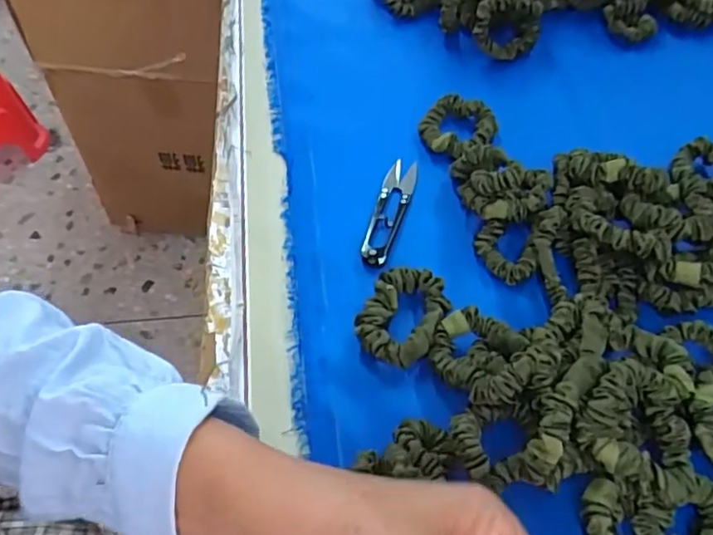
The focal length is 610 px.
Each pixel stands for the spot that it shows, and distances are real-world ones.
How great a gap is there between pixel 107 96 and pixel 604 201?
899 mm

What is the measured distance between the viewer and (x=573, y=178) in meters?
0.412

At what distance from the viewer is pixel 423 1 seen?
0.589 meters

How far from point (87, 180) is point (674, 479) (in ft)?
4.581

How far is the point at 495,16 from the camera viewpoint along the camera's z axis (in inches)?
20.84

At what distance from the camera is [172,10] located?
2.909 ft

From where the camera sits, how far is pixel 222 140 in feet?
1.573

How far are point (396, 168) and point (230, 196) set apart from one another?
0.124 metres

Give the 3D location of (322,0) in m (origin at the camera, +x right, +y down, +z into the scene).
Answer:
(-0.033, -0.262, 0.600)

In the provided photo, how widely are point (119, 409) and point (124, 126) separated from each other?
95.1 centimetres

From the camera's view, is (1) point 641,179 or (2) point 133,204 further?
(2) point 133,204

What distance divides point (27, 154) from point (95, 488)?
1.397 m

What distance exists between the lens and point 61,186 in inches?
55.03

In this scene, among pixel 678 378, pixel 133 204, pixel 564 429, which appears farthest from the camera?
pixel 133 204

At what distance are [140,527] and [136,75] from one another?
889 millimetres

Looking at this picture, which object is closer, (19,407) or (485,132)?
(19,407)

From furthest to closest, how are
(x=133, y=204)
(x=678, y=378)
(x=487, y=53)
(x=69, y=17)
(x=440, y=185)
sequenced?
(x=133, y=204) > (x=69, y=17) > (x=487, y=53) > (x=440, y=185) > (x=678, y=378)

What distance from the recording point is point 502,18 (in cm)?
53.8

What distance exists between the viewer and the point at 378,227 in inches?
16.75

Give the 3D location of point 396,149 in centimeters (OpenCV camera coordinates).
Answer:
(3.1, -9.1, 47.3)

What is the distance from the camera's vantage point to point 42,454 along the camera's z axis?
0.830 ft

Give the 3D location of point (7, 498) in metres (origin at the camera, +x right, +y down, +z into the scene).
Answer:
(-0.221, 0.146, 0.387)

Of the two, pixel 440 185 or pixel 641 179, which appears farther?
pixel 440 185
